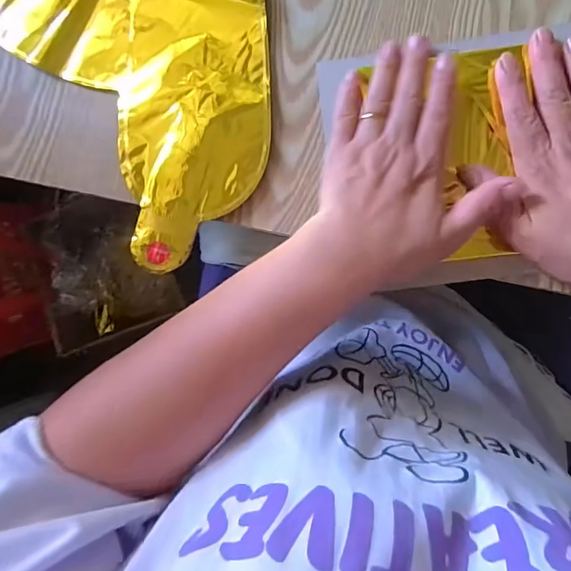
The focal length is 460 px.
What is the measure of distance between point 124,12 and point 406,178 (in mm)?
244

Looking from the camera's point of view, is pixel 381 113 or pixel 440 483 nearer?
pixel 440 483

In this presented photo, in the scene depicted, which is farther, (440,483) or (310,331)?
(310,331)

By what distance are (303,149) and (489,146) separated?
0.419ft

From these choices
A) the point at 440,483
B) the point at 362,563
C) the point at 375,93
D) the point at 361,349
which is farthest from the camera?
the point at 361,349

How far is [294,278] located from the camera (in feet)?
0.87

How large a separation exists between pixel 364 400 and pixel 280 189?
146mm

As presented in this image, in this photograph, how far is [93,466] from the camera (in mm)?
266

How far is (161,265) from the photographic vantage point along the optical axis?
12.86 inches

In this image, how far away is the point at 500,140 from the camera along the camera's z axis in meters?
0.28

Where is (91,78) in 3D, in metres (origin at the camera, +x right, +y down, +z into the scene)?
(-0.143, -0.158, 0.336)

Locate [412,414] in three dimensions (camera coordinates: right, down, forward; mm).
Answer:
(82, 75, 301)

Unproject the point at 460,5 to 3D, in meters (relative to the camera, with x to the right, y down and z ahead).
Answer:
(0.122, -0.195, 0.272)

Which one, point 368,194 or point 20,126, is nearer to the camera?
point 368,194

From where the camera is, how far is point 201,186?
32.5 centimetres

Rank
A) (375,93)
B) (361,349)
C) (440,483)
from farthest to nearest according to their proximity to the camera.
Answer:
(361,349) > (375,93) > (440,483)

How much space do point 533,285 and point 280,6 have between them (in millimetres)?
261

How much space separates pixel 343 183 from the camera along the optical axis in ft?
0.89

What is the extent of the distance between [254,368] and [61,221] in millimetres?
610

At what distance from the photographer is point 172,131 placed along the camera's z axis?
323 millimetres

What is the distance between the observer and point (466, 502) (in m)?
0.22

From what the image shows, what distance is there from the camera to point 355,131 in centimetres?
28.0

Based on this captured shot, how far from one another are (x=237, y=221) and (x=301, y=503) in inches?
7.15
